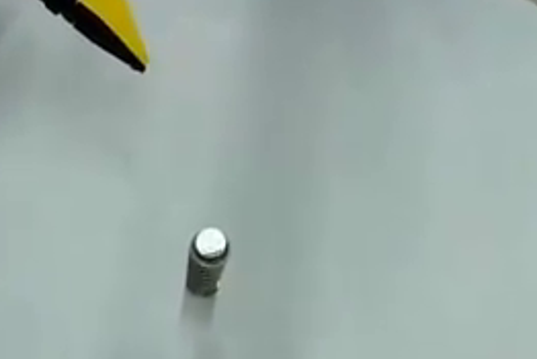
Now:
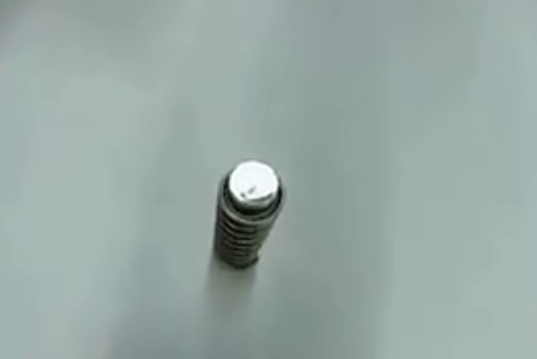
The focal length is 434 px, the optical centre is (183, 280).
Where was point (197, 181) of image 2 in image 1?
[171, 238]
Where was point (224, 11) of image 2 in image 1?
[188, 97]
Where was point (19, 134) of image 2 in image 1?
[32, 202]
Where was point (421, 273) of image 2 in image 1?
[344, 298]
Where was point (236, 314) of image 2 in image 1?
[204, 332]
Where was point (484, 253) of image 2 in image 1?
[398, 278]
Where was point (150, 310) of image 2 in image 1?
[140, 335]
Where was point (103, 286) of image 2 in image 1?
[104, 318]
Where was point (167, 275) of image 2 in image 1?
[151, 309]
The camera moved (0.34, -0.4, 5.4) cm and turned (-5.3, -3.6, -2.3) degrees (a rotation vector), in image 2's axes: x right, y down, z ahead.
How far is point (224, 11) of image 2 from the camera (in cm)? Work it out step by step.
In image 1: (188, 97)
Lens distortion: too large to triangulate
Depth by eye ≈ 17.0 cm
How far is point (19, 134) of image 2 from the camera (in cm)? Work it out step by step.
In image 1: (32, 202)
Lens distortion: too large to triangulate
Depth by eye ≈ 16.1 cm
